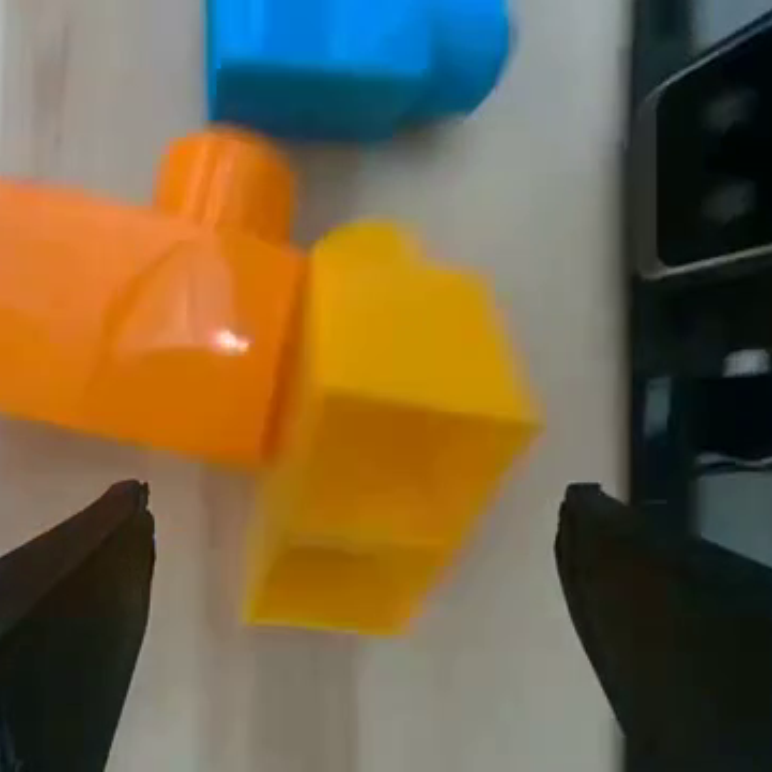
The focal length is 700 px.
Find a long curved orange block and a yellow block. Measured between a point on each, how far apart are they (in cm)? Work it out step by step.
Long curved orange block: pixel (82, 312), depth ≈ 10.9 cm
Yellow block: pixel (410, 421), depth ≈ 9.6 cm
Gap in the image plane ≈ 5.2 cm
Depth gap = 10.9 - 9.6 = 1.3 cm
Distance = sqrt(gap in the image plane^2 + depth gap^2) = sqrt(5.2^2 + 1.3^2) = 5.4 cm
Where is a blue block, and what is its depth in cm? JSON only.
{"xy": [329, 67], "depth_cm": 12.0}
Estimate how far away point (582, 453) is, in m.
0.158
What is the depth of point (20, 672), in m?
0.063
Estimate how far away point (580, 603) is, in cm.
9.7
